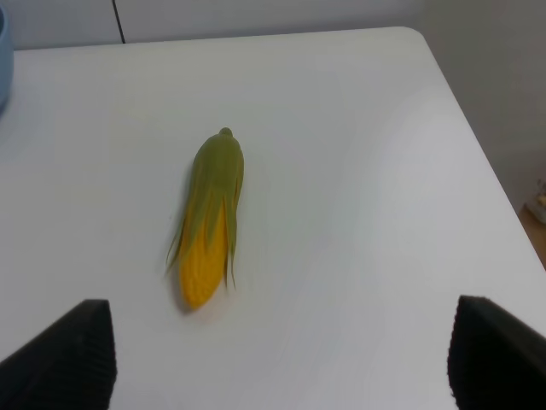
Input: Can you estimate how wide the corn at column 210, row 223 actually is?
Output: 48 millimetres
